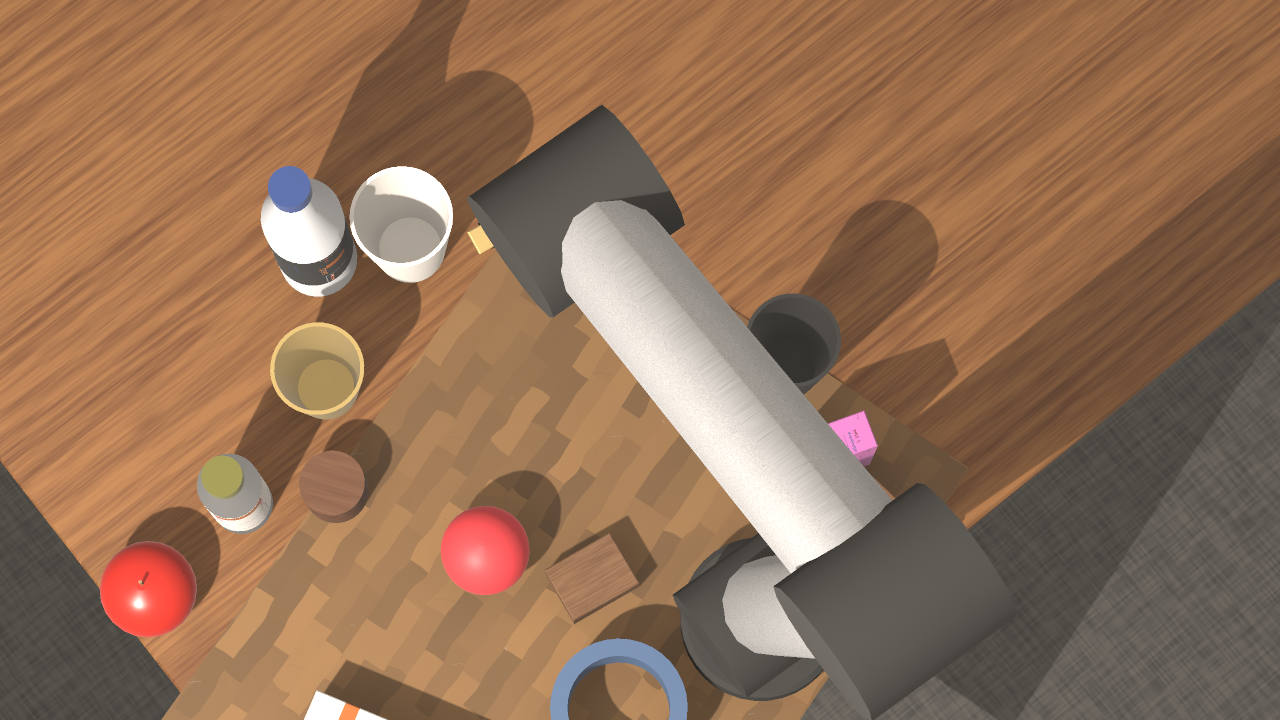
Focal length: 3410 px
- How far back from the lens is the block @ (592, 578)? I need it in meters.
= 2.56
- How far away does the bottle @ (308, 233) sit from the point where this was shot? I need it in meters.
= 2.47
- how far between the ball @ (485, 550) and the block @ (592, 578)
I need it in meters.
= 0.09
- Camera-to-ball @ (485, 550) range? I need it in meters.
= 2.52
